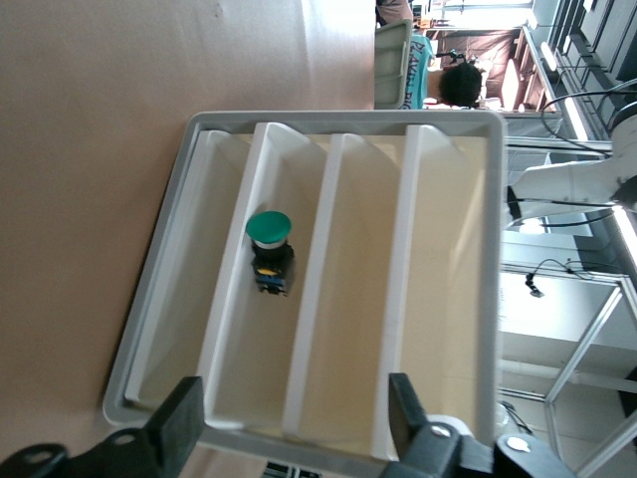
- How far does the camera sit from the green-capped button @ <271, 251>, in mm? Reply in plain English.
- The distance from the camera to the green-capped button @ <271, 251> is 339 mm.
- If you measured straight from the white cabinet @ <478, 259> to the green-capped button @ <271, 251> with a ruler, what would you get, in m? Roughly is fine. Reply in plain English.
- The estimated distance from the green-capped button @ <271, 251> to the white cabinet @ <478, 259> is 0.17 m.
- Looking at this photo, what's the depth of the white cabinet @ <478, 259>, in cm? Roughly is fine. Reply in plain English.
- The white cabinet @ <478, 259> appears at a camera distance of 28 cm.
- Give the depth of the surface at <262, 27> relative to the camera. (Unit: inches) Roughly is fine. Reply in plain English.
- The range from the camera to the surface at <262, 27> is 20 in.
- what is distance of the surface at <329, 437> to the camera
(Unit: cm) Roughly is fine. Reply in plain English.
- The z-distance from the camera to the surface at <329, 437> is 27 cm.
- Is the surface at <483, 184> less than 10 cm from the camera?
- no
